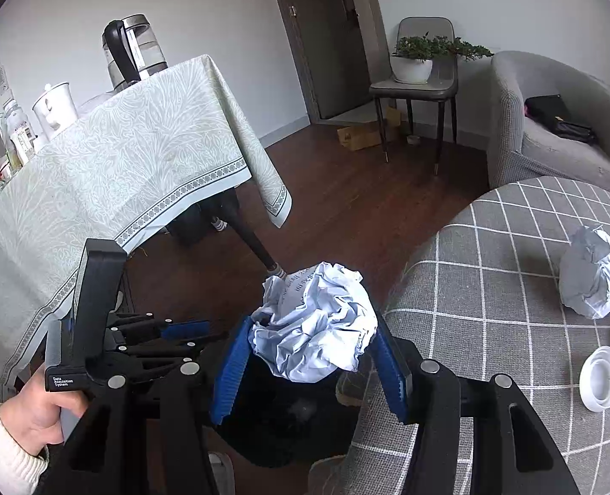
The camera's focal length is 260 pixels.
<question>Which is the more faraway one, the grey checked cloth at pixel (480, 302) or the crumpled pale blue paper ball at pixel (318, 332)?
A: the crumpled pale blue paper ball
B: the grey checked cloth</question>
<answer>B</answer>
<question>Which is the more faraway one, the pale cloth at pixel (118, 166) or pixel (388, 280)?
A: the pale cloth at pixel (118, 166)
B: pixel (388, 280)</question>
<answer>B</answer>
<question>Which is the more faraway one, pixel (144, 53) or pixel (150, 312)?
A: pixel (150, 312)
B: pixel (144, 53)</question>
<answer>A</answer>
<question>Which is the more faraway one, pixel (444, 436) or pixel (370, 38)?
A: pixel (370, 38)
B: pixel (444, 436)</question>
<answer>A</answer>
